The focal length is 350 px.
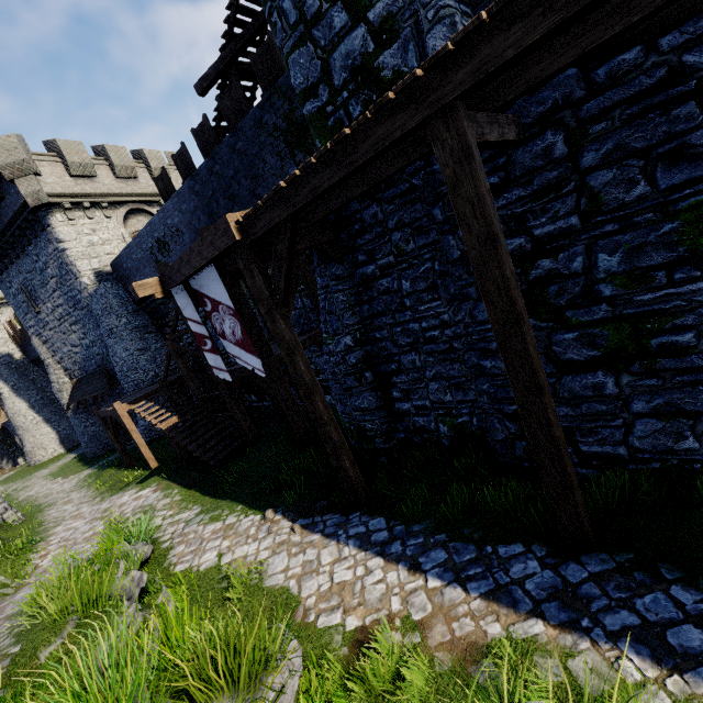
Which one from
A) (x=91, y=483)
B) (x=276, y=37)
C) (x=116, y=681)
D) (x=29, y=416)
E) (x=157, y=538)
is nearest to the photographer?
(x=116, y=681)

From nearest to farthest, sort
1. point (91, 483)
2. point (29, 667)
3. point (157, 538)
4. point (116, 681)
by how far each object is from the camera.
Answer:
1. point (116, 681)
2. point (29, 667)
3. point (157, 538)
4. point (91, 483)

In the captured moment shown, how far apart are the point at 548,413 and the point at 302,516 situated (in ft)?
18.6

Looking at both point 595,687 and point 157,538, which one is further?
point 157,538

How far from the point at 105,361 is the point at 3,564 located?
1288cm

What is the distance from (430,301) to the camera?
22.4ft

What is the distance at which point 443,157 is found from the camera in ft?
11.5

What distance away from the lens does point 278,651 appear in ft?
10.4

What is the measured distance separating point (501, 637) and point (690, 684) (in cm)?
153

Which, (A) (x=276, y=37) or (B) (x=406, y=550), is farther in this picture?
(A) (x=276, y=37)

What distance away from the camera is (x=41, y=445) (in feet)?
101

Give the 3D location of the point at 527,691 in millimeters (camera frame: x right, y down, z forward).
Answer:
(1612, 3109, 3215)

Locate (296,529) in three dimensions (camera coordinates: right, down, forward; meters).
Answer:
(-1.12, 3.59, 7.07)

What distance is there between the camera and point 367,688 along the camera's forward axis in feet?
13.1

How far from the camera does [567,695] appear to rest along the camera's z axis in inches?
131

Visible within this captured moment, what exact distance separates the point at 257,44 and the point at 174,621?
1688cm

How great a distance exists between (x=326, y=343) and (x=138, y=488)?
10.4 metres

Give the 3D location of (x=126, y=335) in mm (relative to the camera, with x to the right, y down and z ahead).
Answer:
(-12532, -889, 19609)

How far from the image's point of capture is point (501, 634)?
403cm

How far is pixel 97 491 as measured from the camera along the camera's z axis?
15.9 metres

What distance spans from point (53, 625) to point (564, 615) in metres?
6.11

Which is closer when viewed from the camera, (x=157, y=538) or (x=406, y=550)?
(x=406, y=550)

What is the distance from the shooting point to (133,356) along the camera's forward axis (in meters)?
19.6
